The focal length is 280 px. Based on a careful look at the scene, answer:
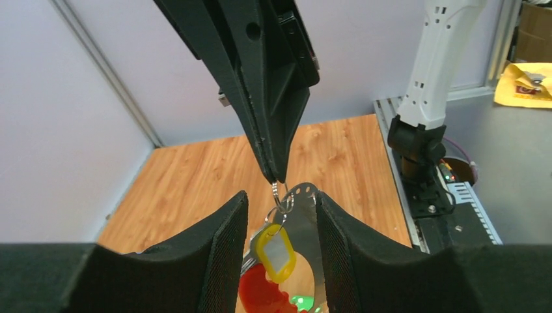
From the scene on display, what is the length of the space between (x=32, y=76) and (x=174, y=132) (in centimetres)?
39.5

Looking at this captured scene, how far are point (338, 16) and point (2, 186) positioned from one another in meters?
0.796

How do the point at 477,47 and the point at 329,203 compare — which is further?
the point at 477,47

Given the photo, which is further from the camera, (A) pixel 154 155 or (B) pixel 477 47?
(A) pixel 154 155

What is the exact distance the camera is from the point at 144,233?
65.8 centimetres

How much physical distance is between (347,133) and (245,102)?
61.8 cm

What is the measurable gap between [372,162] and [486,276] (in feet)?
2.075

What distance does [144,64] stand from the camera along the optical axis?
797mm

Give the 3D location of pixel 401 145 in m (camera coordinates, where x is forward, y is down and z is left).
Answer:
(0.489, -0.024, -0.211)

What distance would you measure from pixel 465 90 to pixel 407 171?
37.4cm

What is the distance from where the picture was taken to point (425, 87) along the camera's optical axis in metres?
0.429

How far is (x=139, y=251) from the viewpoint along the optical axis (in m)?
0.620

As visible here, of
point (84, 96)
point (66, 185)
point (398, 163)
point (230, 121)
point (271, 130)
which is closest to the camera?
point (271, 130)

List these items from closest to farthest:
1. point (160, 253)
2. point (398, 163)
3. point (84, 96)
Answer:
point (160, 253)
point (398, 163)
point (84, 96)

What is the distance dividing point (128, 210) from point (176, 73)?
15.80 inches

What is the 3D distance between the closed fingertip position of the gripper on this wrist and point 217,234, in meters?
0.064

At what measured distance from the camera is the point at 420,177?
53.2 centimetres

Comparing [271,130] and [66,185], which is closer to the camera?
[271,130]

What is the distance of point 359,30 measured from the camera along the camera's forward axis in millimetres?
689

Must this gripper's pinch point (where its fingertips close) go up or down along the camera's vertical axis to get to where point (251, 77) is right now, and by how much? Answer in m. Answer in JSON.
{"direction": "up", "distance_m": 0.062}

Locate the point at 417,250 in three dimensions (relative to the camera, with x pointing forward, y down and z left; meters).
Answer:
(0.465, 0.151, -0.228)

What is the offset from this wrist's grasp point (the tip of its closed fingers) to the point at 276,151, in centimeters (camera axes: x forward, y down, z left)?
(0.7, -2.3, 0.2)

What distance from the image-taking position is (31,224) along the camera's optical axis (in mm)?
579

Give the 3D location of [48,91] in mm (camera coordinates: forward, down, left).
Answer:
(646, -157, 541)

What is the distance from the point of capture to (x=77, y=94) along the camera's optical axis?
2.357ft

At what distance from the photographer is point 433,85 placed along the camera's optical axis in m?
0.419

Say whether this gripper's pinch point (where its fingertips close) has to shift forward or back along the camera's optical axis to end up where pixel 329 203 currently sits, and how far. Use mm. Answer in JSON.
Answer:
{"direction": "back", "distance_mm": 25}
